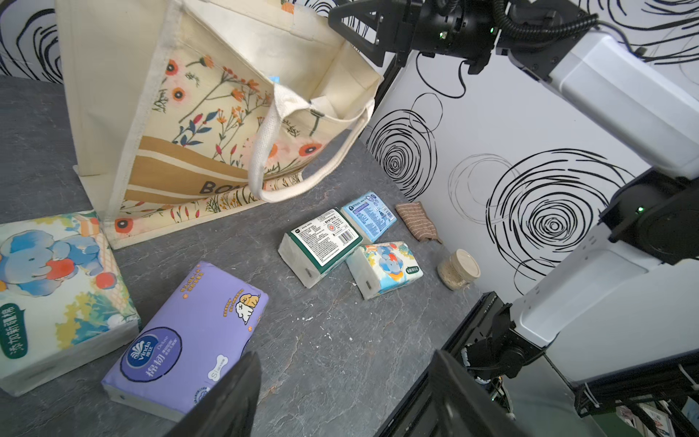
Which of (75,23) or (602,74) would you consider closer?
(75,23)

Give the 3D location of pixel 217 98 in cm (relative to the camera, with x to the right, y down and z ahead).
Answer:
(-12.7, -11.2, 23.9)

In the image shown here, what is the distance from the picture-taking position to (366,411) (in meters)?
0.353

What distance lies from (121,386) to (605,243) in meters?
0.559

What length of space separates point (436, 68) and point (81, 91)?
2.729ft

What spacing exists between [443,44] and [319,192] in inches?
15.18

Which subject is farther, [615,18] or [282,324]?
[615,18]

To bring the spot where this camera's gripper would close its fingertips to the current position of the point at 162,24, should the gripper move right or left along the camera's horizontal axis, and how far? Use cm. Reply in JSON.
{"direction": "left", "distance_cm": 13.4}

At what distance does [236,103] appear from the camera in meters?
0.252

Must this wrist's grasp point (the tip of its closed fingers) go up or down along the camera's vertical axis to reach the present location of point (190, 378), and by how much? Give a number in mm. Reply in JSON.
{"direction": "down", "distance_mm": 90}

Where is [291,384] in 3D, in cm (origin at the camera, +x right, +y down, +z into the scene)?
(-7.4, 20.4, 32.7)

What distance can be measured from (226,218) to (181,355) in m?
0.233

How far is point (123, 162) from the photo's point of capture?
232mm

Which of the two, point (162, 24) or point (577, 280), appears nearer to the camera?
point (162, 24)

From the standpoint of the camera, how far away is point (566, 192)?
1.947 feet

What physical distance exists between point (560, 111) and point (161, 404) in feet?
2.829

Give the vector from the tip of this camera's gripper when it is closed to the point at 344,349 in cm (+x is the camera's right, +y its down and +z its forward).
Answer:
(-0.4, 14.3, 29.8)

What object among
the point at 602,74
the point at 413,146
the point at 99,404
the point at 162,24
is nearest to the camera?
the point at 162,24

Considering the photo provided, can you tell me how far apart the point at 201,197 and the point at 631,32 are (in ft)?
2.847

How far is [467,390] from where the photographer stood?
71 millimetres

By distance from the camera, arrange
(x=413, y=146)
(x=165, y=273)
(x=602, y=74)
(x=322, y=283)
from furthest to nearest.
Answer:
(x=413, y=146) > (x=322, y=283) > (x=165, y=273) > (x=602, y=74)

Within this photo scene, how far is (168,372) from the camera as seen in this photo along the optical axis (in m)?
0.227

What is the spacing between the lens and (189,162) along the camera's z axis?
0.283 m

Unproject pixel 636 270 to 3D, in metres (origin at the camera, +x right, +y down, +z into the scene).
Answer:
(0.369, 0.058, 0.311)

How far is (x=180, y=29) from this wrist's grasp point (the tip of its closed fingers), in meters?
0.240

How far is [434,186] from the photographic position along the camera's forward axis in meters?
0.822

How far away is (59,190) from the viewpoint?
327 mm
